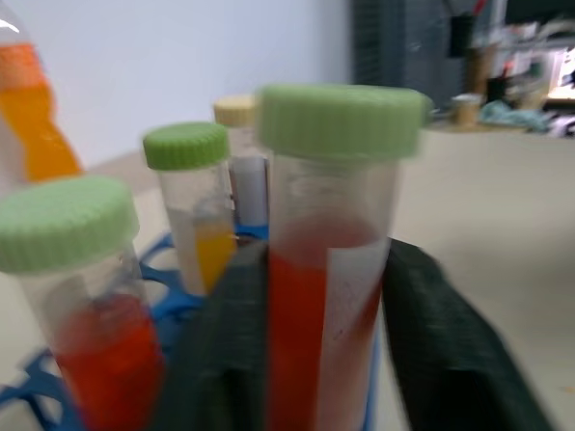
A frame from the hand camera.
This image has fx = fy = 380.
Q1. How far away from the viewer does the surface at (x=373, y=171) sit?
[1] 3.0 in [2] 1.8 in
A1. 1

Q2. Distance from camera to the surface at (x=180, y=224): does it exceed 3 in?
[1] No [2] Yes
A2. 2

Q3. Estimate the camera's range to the tube near (x=325, y=275).
[1] 6.2 in [2] 3.3 in [3] 1.7 in [4] 0.9 in
A3. 2

Q4. What depth does the camera see the surface at (x=128, y=313) at?
[1] 4.4 in [2] 7.2 in
A4. 1

